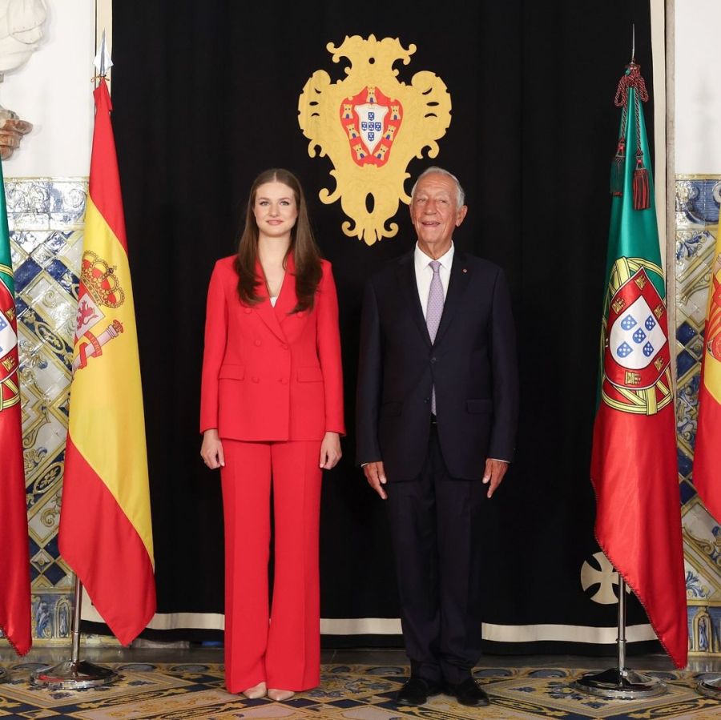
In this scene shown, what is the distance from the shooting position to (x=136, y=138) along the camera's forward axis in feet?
13.7

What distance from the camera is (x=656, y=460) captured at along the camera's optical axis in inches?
137

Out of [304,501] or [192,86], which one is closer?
[304,501]

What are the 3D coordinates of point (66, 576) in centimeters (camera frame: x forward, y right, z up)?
(412, -119, -88)

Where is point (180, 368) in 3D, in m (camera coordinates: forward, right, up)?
(4.14, -0.73, -0.04)

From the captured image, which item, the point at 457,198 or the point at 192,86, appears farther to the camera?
the point at 192,86

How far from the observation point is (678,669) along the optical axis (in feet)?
12.6

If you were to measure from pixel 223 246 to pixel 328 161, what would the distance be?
55 centimetres

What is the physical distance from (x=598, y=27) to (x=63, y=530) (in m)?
2.80

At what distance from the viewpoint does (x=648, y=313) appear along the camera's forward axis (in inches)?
137

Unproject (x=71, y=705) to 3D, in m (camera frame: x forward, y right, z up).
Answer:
(3.27, -0.93, -1.11)

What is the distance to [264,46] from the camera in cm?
414

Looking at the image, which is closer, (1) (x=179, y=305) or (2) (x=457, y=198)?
(2) (x=457, y=198)

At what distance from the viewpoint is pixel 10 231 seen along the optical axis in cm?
418

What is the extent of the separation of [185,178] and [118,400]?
1030 millimetres

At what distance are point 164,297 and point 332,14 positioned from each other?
4.38 ft

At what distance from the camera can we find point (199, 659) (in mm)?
3996

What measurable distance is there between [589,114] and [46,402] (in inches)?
97.6

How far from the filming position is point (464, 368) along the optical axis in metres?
3.38

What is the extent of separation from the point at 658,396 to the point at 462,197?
0.97 metres

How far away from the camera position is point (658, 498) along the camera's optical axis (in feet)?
11.5
